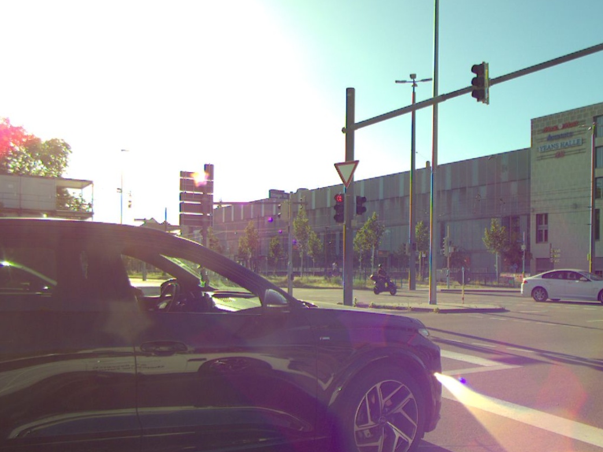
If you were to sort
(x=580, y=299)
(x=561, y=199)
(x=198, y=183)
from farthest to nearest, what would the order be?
(x=561, y=199) > (x=198, y=183) > (x=580, y=299)

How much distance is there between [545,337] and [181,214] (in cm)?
2520

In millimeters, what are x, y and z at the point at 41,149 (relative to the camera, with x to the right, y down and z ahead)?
(-28789, -8009, 64650)

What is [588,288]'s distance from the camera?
23.6 m

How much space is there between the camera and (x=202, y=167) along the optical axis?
33.7 m

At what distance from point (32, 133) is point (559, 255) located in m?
63.5

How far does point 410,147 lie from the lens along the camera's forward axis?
40.9 metres

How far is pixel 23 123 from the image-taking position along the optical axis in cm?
6752

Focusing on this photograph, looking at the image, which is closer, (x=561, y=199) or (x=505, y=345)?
(x=505, y=345)

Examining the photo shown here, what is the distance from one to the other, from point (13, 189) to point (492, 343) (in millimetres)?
44007

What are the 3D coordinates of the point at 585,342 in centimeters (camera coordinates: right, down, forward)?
(527, 207, 1027)

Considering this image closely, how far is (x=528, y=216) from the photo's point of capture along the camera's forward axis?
73085 mm

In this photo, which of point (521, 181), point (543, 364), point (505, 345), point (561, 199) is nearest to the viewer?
point (543, 364)

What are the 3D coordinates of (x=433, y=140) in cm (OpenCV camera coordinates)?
(459, -284, 1980)

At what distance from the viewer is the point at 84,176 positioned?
48110mm

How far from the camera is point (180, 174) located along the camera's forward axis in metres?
33.2

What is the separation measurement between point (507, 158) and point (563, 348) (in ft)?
236

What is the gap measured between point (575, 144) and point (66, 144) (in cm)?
6050

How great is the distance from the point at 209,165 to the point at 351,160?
62.1 feet

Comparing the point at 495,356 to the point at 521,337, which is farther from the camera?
the point at 521,337

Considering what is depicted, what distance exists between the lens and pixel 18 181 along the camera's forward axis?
4565 centimetres

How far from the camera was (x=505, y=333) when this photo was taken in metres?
11.3

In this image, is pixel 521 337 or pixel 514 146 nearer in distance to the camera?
pixel 521 337
